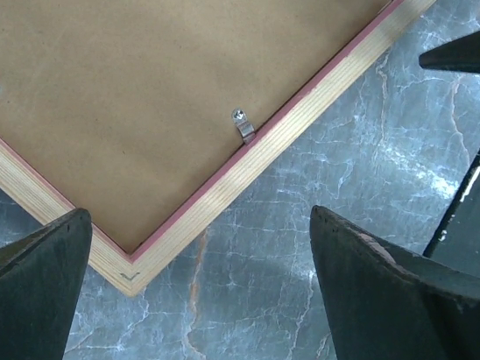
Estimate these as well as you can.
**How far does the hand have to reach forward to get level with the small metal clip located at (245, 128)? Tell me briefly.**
The small metal clip located at (245, 128) is 75 millimeters ahead.

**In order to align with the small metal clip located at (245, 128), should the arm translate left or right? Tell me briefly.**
Pretty sure it's right.

